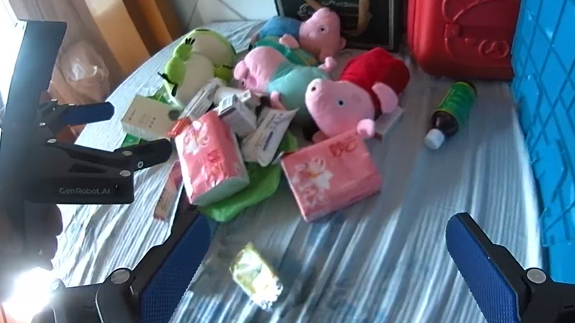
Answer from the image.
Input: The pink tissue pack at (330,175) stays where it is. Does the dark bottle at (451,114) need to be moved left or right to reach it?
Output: left
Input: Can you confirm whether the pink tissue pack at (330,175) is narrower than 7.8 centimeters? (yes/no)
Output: No
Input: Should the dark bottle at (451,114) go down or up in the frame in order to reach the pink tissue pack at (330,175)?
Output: down
